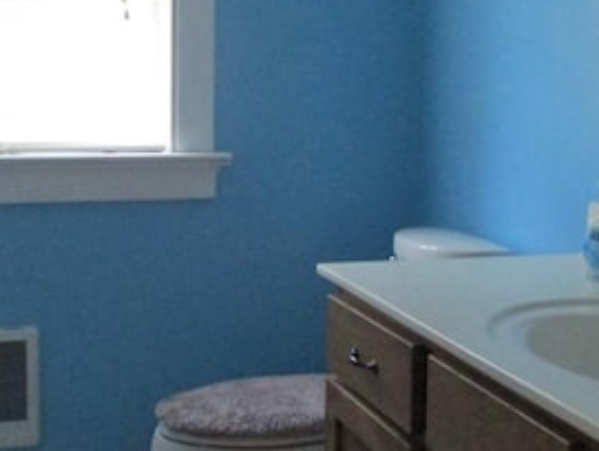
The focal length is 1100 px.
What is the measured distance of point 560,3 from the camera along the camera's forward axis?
2137mm

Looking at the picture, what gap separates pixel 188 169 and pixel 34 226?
0.39 m

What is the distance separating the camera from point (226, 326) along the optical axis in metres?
2.74

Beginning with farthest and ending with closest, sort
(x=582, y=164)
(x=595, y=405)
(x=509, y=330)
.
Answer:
(x=582, y=164) > (x=509, y=330) > (x=595, y=405)

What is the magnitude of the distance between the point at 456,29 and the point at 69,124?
37.2 inches

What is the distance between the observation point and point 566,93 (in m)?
2.13

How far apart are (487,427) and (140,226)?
4.72 ft

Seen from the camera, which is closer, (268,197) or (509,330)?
(509,330)

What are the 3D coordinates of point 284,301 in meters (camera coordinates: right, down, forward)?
(-0.04, 0.19, 2.77)

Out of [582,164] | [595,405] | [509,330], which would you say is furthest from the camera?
[582,164]

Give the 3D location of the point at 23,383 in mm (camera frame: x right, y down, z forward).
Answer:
(-651, 372, 2603)

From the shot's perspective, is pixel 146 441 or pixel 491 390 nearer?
pixel 491 390

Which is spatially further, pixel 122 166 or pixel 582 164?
pixel 122 166

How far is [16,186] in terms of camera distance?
2530 mm

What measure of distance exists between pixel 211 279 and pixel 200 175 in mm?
262

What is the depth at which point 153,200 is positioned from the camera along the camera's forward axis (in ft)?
8.65

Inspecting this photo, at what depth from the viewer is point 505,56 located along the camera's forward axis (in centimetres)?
236

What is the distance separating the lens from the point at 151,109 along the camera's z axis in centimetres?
265

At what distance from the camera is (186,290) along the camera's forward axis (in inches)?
106

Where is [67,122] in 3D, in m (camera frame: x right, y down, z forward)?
(-0.55, -0.24, 2.59)

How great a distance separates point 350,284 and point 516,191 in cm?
67

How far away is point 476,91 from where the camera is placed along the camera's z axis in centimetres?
250

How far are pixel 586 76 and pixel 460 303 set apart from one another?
2.13 ft
